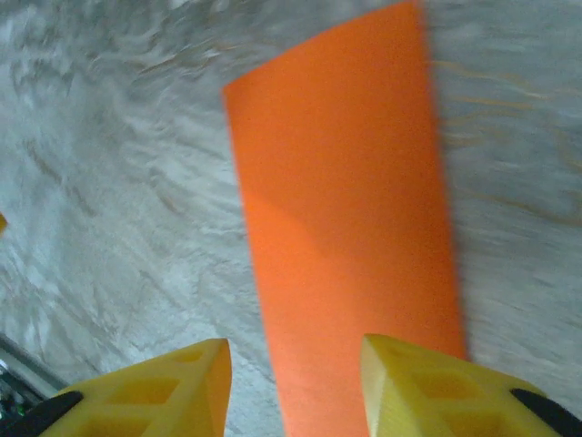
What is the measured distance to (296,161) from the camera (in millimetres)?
156

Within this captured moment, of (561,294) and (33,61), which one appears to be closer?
(561,294)

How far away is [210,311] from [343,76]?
143 millimetres

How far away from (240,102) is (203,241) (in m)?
0.078

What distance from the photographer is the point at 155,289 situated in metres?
0.230

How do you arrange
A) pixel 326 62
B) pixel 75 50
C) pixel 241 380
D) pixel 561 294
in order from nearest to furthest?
pixel 561 294 < pixel 326 62 < pixel 241 380 < pixel 75 50

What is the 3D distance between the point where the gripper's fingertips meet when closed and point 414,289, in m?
0.062

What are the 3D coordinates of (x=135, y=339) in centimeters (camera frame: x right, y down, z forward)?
(-11.2, 8.6, 25.3)

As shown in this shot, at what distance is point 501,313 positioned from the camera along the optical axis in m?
0.120

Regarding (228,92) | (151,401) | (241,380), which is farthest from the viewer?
(241,380)

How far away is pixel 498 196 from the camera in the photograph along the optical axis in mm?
115

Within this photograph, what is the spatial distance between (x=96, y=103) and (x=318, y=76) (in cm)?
17.1

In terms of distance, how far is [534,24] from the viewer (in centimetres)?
10.4

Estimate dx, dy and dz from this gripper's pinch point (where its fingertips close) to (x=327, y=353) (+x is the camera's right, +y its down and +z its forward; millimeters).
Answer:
(15, 26, 69)

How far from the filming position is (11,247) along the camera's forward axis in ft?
1.189

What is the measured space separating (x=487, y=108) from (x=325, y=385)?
0.437ft

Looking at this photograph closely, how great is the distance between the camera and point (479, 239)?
120 millimetres

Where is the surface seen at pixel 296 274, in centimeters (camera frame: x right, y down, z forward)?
(0.2, 2.6, 16.5)

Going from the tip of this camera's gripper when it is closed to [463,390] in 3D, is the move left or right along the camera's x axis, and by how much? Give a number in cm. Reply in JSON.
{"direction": "right", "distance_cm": 3.2}

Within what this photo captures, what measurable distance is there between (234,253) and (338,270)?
61 millimetres

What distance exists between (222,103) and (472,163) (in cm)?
11.7

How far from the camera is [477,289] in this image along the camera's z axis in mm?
123

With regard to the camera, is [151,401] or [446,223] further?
[446,223]

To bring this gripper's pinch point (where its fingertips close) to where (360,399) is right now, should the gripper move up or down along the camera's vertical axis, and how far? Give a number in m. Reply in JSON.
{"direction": "down", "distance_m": 0.044}

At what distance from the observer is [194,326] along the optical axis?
0.700 ft

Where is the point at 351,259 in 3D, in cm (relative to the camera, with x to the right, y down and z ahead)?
(2.5, 1.7, 14.8)
